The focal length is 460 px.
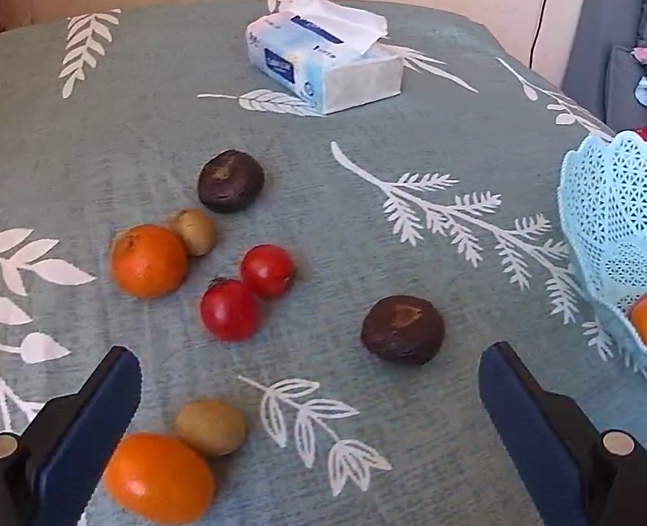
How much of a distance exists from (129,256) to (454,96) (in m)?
0.340

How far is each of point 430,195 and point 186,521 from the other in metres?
0.248

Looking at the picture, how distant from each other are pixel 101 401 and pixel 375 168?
268 millimetres

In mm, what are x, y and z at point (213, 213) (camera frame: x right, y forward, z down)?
(-68, 277, -30)

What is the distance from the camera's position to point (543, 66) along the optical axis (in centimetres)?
139.9

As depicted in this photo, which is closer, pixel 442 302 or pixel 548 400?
pixel 548 400

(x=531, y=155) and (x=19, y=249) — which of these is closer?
(x=19, y=249)

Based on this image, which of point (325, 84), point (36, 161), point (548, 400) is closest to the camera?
point (548, 400)

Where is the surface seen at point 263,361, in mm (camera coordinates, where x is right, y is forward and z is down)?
(-28, 215, 47)

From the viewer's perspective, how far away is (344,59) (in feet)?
1.121

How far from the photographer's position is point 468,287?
10.10 inches

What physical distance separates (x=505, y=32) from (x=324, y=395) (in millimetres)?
1459

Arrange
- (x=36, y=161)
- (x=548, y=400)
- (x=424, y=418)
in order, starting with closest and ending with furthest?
(x=548, y=400) < (x=424, y=418) < (x=36, y=161)

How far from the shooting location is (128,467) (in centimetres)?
14.1

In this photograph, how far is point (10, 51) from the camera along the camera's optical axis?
38.8 centimetres

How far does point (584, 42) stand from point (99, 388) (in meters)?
1.739

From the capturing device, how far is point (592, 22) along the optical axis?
1233 mm

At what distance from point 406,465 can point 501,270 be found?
0.138 m

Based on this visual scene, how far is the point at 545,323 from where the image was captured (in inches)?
9.55

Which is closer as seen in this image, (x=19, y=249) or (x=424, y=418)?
(x=424, y=418)

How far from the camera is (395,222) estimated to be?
0.287 m

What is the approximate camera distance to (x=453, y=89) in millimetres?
425

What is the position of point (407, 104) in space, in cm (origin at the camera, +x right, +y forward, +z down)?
(7.5, 38.8, -13.9)
